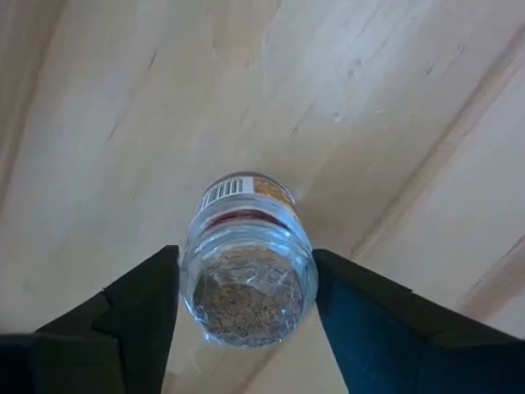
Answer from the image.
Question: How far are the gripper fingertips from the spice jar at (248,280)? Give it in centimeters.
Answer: The gap is 2.1 cm.

